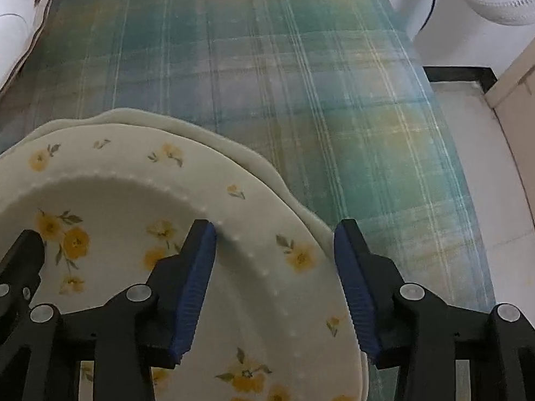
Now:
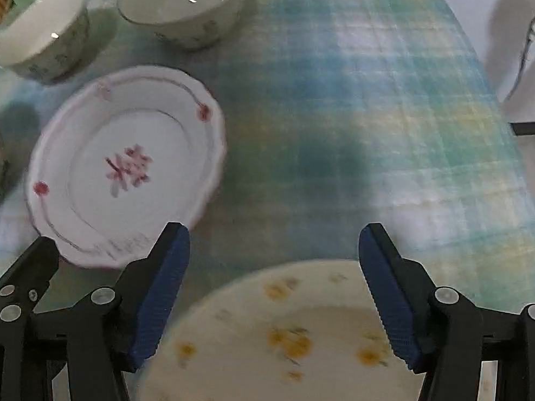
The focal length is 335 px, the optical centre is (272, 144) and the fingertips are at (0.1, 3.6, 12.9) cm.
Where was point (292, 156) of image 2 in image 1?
[119, 31]
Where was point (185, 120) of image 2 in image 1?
[26, 13]
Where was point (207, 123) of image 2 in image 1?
[37, 7]
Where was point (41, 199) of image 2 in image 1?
out of view
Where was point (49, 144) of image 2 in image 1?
out of view
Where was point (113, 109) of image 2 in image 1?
out of view
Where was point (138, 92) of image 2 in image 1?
out of view
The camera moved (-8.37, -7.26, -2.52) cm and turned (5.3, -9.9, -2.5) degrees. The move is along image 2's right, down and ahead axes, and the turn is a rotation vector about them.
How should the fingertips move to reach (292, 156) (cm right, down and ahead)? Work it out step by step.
In image 1: (119, 31)
Lens distortion: too large to triangulate
Depth by eye ≈ 25.8 cm
Right of the camera = (x − centre x) × depth / focal length = (292 − 272) × 25.8 / 335 = 1.5 cm
Down from the camera = (y − centre y) × depth / focal length = (156 − 144) × 25.8 / 335 = 0.9 cm
Offset = (right, down, depth) − fingertips = (1.5, 0.9, 25.8) − (0.1, 3.6, 12.9) = (1.4, -2.7, 12.9) cm
Would the fingertips close on that exact spot? no
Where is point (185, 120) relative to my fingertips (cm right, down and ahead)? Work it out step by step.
In image 1: (26, 13)
Lens distortion: too large to triangulate
Depth by eye ≈ 26.4 cm
Right of the camera ≈ -7.0 cm
Down from the camera ≈ -2.0 cm
Offset = (right, down, depth) − fingertips = (-7.0, -2.0, 26.4) − (0.1, 3.6, 12.9) = (-7.1, -5.6, 13.5) cm
Would the fingertips close on that exact spot? no
